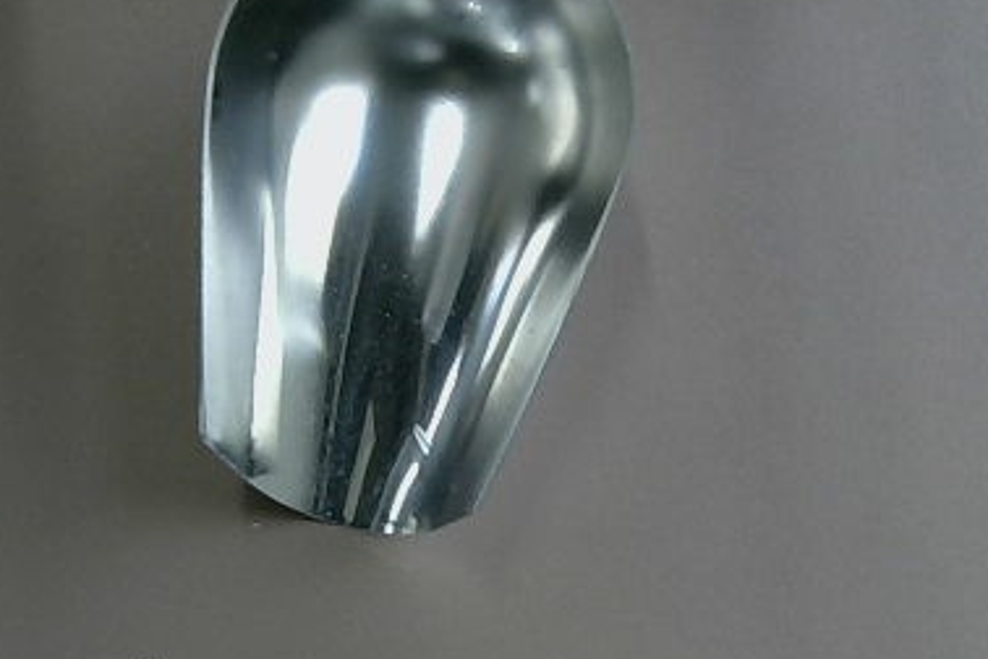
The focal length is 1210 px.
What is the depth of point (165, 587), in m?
0.304
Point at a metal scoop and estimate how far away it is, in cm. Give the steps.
Position in the image: (419, 87)
Endpoints: (205, 146), (613, 192)
Span in the image = √((613 − 205)² + (192 − 146)²) = 411 px
Physical span ≈ 9.4 cm
Depth = focal length × physical span ÷ span in the image = 1210 × 9.4 ÷ 411 = 27.7 cm
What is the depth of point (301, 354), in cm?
28.4
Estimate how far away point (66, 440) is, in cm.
30.9
